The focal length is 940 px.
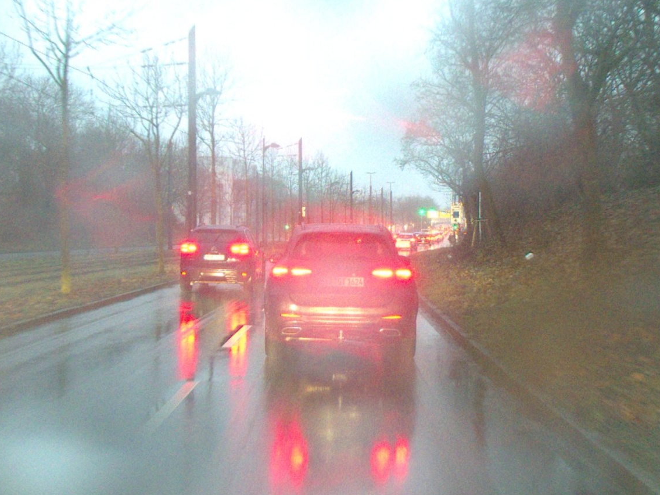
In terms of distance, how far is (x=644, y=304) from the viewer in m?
11.4

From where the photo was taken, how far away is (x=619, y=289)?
515 inches

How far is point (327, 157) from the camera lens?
34.3 feet

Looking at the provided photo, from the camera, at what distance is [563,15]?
51.3ft

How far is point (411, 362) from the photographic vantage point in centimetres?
1047

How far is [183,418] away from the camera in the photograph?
311 inches

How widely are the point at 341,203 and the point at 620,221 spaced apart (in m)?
9.73

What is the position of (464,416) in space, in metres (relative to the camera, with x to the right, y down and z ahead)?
(1.48, 1.77, 10.33)

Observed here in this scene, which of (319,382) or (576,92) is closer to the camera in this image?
(319,382)

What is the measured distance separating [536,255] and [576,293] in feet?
23.0

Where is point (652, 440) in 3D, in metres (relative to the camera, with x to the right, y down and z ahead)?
(2.16, 1.23, 6.24)

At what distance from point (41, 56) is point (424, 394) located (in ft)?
42.5

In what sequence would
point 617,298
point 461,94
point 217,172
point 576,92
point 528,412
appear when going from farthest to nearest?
point 217,172 > point 461,94 > point 576,92 > point 617,298 > point 528,412

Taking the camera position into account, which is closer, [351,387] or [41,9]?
[351,387]

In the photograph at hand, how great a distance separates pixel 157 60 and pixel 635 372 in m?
24.4

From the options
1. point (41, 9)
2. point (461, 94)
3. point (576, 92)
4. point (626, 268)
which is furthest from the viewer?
point (461, 94)

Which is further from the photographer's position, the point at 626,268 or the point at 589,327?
the point at 626,268

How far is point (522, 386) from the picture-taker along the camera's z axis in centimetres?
878

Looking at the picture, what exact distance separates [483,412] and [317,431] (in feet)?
6.06

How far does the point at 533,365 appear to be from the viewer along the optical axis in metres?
9.86

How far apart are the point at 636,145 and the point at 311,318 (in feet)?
55.2

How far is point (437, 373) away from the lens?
10.4 m

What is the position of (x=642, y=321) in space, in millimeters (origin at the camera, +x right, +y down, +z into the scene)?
(3601, 813, 10722)
